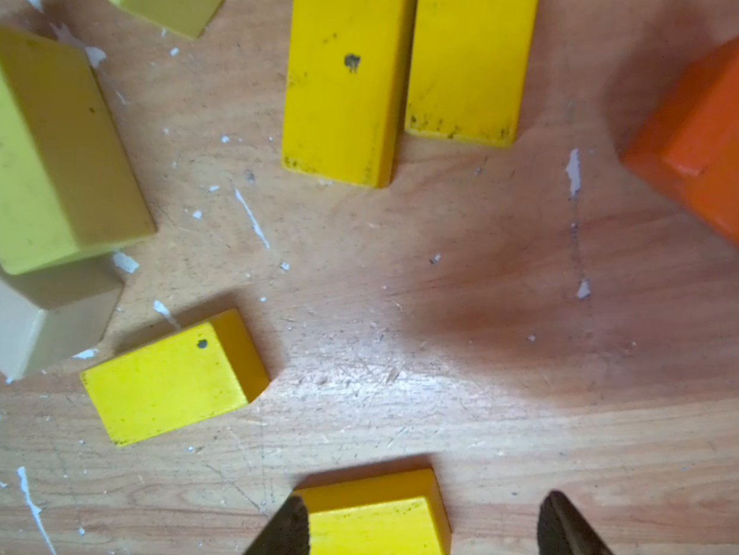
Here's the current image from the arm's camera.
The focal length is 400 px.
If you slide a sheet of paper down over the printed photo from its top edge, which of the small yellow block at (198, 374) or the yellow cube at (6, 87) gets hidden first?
the yellow cube

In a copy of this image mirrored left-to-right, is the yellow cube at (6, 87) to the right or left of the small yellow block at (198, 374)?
right

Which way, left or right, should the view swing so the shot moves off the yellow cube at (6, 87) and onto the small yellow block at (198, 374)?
right

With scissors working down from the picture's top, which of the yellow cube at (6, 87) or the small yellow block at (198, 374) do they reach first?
the yellow cube

